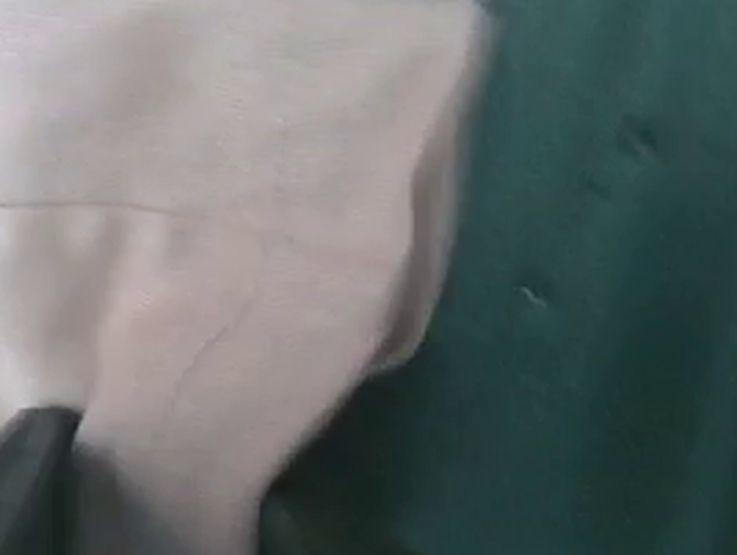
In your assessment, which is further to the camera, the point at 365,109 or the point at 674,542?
the point at 674,542

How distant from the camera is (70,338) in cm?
13.7

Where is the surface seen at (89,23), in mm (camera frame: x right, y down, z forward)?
(-34, -31, 129)

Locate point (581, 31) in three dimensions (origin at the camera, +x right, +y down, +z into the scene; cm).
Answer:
(2.4, -2.9, 13.5)

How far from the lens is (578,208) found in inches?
5.51

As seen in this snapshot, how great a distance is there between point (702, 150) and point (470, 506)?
0.175 feet

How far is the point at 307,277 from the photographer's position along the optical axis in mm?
135

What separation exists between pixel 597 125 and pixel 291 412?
0.051m

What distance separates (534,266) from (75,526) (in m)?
0.066

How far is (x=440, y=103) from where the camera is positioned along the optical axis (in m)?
0.132

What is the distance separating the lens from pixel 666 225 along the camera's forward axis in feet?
0.462

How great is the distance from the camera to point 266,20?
0.130m

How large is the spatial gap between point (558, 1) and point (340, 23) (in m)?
0.026

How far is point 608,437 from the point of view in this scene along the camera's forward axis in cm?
14.7

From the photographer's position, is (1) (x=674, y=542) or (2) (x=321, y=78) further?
(1) (x=674, y=542)

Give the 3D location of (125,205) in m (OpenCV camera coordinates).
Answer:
(-0.031, -0.009, 0.135)

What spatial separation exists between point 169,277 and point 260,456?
0.084 ft

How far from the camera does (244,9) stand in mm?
130

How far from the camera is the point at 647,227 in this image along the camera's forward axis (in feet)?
0.462

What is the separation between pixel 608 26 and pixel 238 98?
0.044 m
